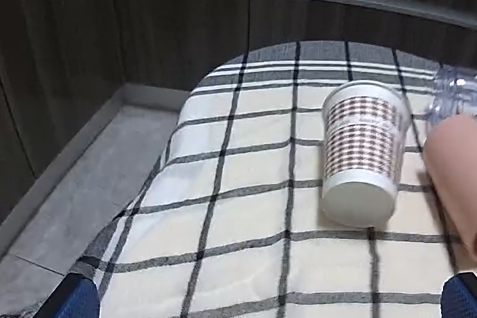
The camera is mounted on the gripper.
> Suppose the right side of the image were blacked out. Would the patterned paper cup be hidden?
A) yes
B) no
A
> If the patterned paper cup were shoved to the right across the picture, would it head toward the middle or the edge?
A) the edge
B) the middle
A
